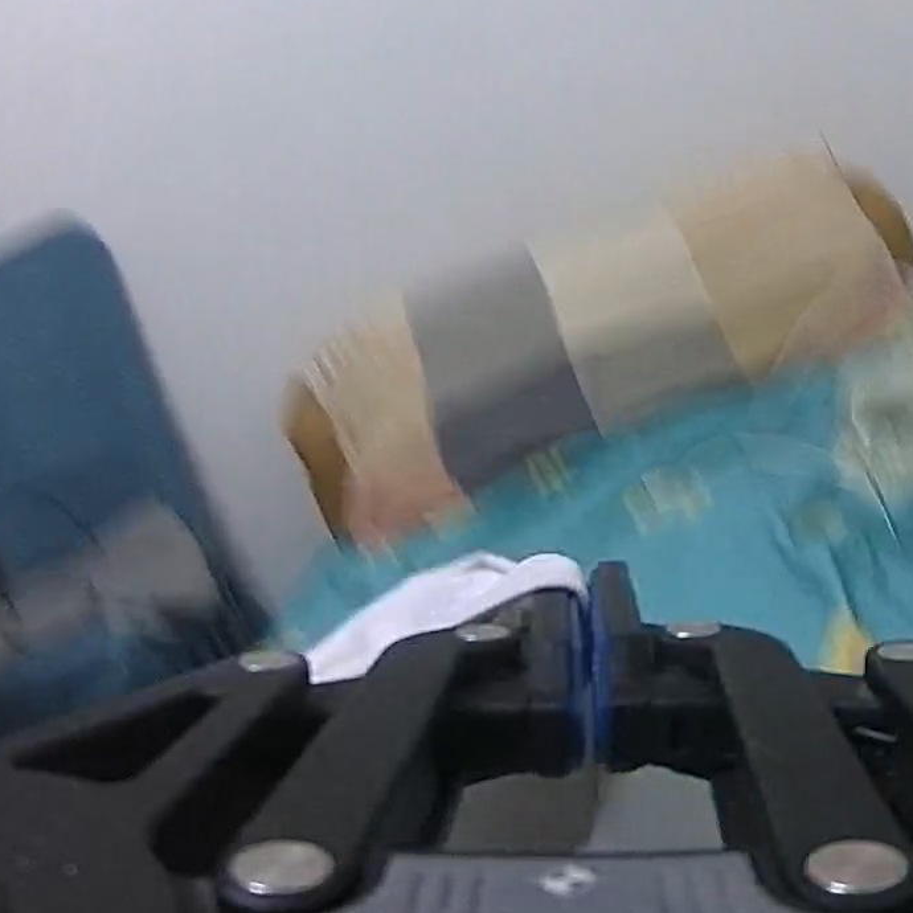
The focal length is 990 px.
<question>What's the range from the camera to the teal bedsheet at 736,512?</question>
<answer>The depth is 31.0 in.</answer>
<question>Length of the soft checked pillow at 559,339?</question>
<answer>27.9 in or so.</answer>
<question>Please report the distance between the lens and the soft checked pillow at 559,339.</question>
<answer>43.9 in, roughly.</answer>
